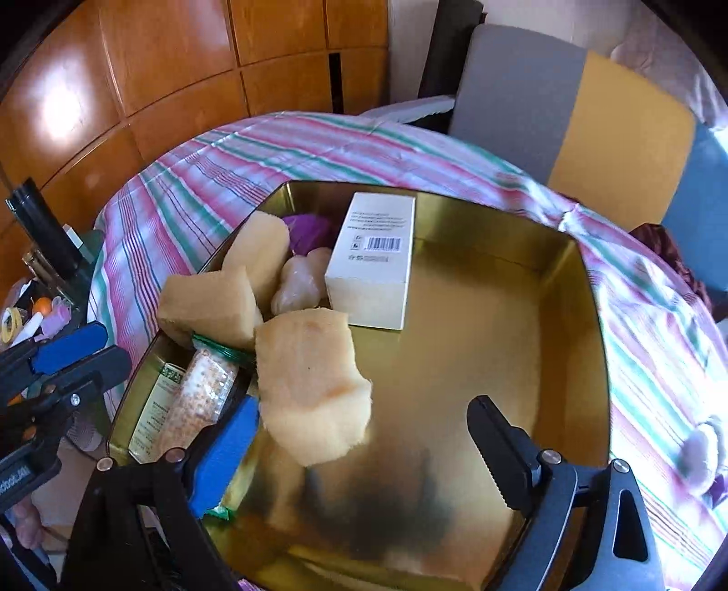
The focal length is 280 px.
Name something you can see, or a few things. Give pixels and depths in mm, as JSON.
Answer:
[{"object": "white barcode box", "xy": [373, 259], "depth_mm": 169}, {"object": "bead packet", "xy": [200, 396], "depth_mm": 132}, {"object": "green-label box", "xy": [157, 409], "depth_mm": 135}, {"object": "gold tin tray", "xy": [587, 318], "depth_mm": 151}]

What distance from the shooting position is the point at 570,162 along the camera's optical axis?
1.778 feet

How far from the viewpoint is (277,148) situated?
0.414 metres

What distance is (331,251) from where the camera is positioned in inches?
8.49

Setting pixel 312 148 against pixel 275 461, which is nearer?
pixel 275 461

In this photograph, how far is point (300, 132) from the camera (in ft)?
1.479

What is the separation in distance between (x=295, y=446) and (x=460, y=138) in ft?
3.253

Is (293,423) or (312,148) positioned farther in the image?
(312,148)

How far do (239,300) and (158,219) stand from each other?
331 millimetres

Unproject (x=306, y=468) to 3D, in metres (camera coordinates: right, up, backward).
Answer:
(-0.034, -0.091, -0.151)

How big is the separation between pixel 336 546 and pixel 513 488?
117 mm

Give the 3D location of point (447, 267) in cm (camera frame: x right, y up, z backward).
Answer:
(7.3, 4.3, -23.1)

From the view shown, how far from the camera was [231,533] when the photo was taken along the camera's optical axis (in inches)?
4.82

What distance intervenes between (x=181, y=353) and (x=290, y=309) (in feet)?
0.285

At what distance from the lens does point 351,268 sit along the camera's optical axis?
0.166 meters

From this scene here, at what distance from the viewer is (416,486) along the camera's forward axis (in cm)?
14.3

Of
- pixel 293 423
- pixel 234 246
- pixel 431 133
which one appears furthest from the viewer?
pixel 431 133

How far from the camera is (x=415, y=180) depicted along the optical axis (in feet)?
1.044
